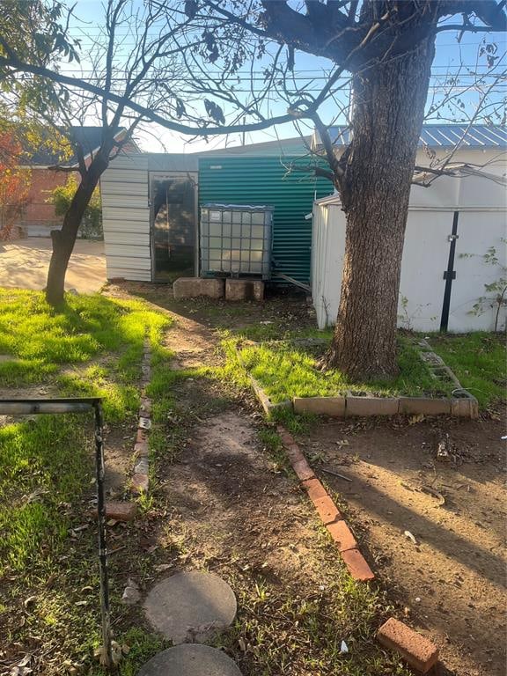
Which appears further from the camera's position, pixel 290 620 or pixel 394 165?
pixel 394 165

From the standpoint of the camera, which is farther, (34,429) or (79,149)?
(79,149)

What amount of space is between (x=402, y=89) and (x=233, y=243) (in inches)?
229

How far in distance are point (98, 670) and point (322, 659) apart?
0.97 meters

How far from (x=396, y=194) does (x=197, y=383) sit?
2.87 meters

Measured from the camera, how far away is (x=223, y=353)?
644 centimetres

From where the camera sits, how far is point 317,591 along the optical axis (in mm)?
2414

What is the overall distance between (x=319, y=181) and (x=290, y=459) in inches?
331

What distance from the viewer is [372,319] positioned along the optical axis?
15.5 feet

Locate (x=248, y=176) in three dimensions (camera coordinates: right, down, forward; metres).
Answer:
(-0.11, -3.74, 10.76)

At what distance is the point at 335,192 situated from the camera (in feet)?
33.3

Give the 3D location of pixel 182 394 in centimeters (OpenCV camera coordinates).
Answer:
(-76, 61, 496)

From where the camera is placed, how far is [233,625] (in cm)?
222

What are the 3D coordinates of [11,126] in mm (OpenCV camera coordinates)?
(-4525, -3950, 8680)

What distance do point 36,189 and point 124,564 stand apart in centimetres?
2679

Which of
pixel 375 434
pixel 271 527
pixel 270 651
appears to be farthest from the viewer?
pixel 375 434

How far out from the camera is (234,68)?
13.5 feet

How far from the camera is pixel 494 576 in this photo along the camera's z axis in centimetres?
257

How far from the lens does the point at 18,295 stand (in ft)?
29.1

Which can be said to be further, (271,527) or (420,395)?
(420,395)

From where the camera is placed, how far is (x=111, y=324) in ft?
24.3

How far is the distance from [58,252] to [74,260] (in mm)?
7118

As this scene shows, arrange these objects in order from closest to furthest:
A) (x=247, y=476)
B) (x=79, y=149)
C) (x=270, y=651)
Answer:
1. (x=270, y=651)
2. (x=247, y=476)
3. (x=79, y=149)
